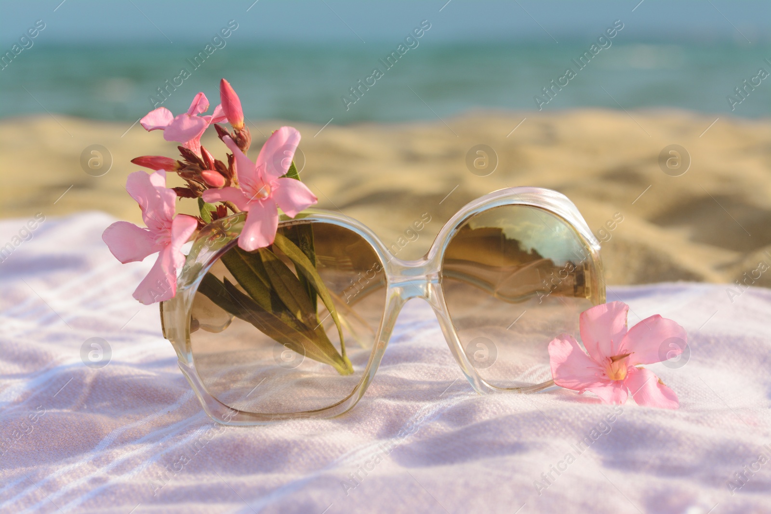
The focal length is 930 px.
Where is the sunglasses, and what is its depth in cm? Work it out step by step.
Location: (364, 295)
Opposite edges: (166, 338), (601, 267)
Size in the image = √((601 - 166)² + (338 - 267)²) = 441 px
True size ≈ 14.1 cm
Depth = focal length × true size / size in the image = 930 × 14.1 / 441 = 29.7 cm
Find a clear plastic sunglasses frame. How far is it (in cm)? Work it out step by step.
Location: (398, 292)
Opposite edges: (164, 335), (598, 243)
Size in the image = √((598 - 164)² + (335 - 243)²) = 444 px
True size ≈ 14.2 cm
Depth = focal length × true size / size in the image = 930 × 14.2 / 444 = 29.7 cm
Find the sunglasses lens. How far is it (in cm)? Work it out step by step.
Location: (288, 321)
Opposite edges: (208, 391), (372, 248)
Size in the image = √((372 - 208)² + (391 - 248)²) = 218 px
True size ≈ 6.8 cm
Depth = focal length × true size / size in the image = 930 × 6.8 / 218 = 29.0 cm
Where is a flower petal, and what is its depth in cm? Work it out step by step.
Location: (654, 340)
Opposite edges: (620, 349), (685, 333)
Size in the image = √((685 - 620)² + (349 - 333)²) = 67 px
True size ≈ 2.0 cm
Depth = focal length × true size / size in the image = 930 × 2.0 / 67 = 27.8 cm
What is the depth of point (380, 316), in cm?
30.0
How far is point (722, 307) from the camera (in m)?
0.365
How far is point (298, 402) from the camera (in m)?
0.291
